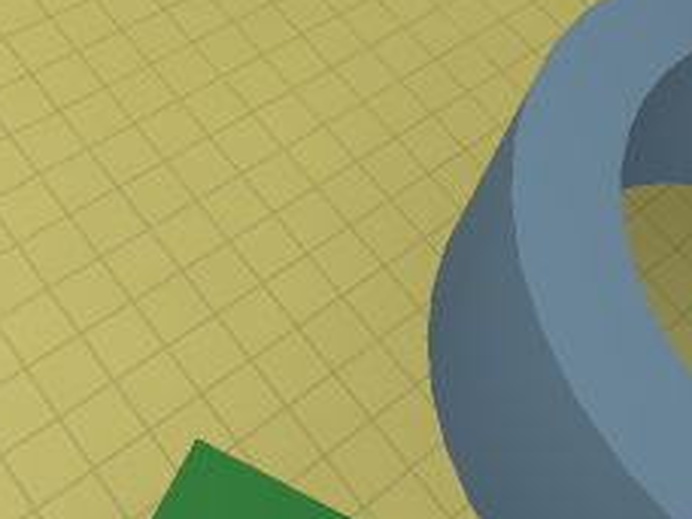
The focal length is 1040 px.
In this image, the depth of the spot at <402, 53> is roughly 8.0 inches.
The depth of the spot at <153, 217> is 7.0 inches.
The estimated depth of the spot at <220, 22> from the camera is 7.8 inches.
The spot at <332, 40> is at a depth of 7.9 inches.
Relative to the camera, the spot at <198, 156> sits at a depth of 7.3 inches.
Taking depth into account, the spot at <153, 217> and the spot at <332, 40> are 2.1 inches apart.
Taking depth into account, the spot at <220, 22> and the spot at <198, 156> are 1.2 inches apart.
